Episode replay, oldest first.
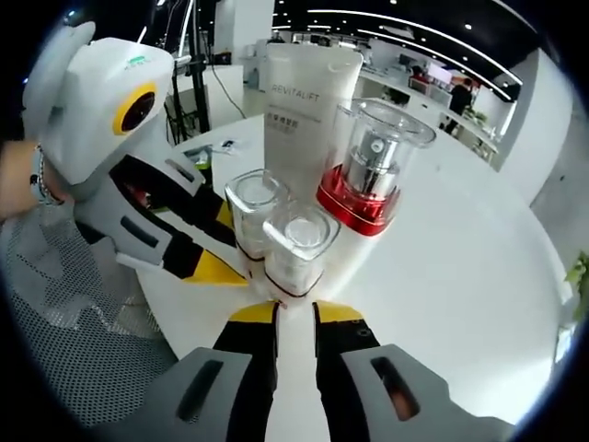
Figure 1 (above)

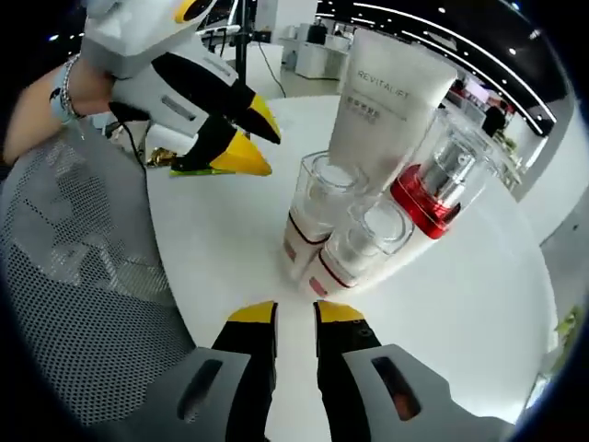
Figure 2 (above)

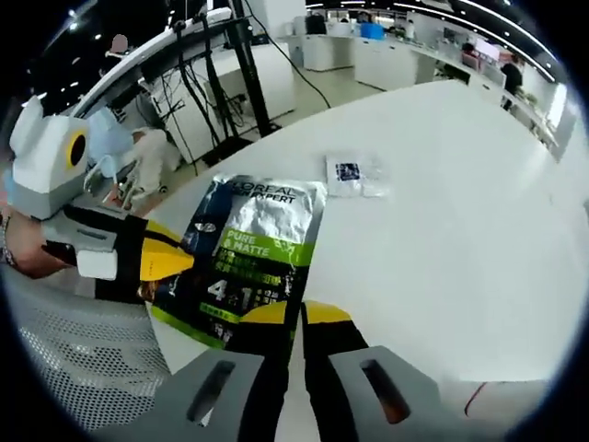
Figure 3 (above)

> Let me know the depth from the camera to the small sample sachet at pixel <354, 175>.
about 180 millimetres
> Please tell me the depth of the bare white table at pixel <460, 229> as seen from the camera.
about 131 millimetres
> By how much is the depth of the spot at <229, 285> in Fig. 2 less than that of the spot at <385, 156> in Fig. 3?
29 millimetres
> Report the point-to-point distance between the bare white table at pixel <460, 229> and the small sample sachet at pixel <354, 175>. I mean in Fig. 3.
about 118 millimetres
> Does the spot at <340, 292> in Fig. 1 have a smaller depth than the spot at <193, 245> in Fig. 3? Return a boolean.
false
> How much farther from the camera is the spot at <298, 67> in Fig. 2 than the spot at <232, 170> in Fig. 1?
2417 millimetres
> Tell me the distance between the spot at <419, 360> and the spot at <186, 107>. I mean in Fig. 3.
about 1629 millimetres
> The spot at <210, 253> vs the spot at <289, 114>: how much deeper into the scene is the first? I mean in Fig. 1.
about 25 millimetres
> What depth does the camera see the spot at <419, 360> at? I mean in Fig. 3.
about 81 millimetres
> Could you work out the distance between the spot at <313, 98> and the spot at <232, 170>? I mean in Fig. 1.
about 241 millimetres
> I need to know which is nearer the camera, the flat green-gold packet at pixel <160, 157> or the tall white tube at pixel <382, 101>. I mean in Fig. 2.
the tall white tube
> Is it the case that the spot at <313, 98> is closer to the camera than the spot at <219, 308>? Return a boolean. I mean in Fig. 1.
true
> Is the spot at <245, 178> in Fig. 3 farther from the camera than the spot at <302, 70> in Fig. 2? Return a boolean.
false
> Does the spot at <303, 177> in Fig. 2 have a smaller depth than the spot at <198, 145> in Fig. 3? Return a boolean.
true
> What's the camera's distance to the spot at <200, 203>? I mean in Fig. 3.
about 181 millimetres
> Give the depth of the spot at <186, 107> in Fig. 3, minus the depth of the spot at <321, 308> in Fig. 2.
1006 millimetres
